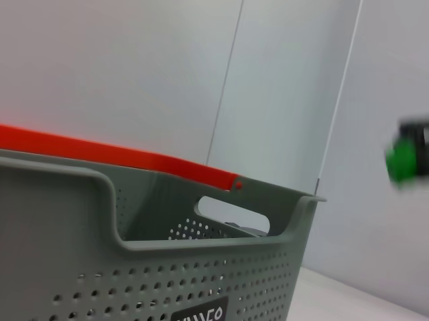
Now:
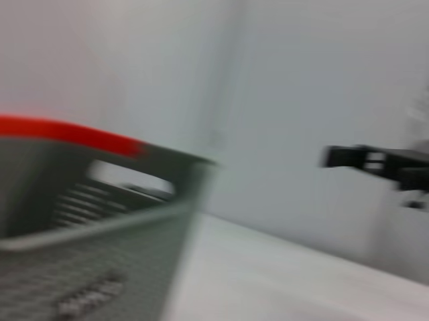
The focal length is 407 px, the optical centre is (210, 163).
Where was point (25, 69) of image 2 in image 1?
[142, 107]
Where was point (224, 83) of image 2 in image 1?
[327, 130]
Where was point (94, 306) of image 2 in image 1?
out of view
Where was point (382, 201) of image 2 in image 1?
out of view
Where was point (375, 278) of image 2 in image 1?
out of view
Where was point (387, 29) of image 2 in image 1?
out of view
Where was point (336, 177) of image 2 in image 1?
out of view
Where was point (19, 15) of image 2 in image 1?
[140, 59]
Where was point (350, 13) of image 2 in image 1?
out of view
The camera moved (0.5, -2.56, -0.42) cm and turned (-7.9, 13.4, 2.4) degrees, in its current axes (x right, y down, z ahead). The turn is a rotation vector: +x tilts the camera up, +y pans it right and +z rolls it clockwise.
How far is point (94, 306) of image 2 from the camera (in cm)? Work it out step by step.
Same point in image 1: out of view, so can't triangulate
Depth by eye: about 28.8 cm
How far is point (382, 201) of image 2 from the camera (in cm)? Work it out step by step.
Same point in image 1: out of view, so can't triangulate
Depth by eye: about 85.0 cm
